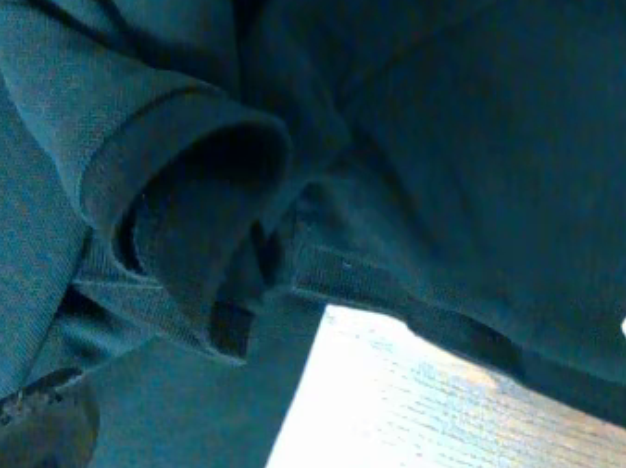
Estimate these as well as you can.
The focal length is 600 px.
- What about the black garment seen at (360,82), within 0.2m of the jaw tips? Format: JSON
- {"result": true}
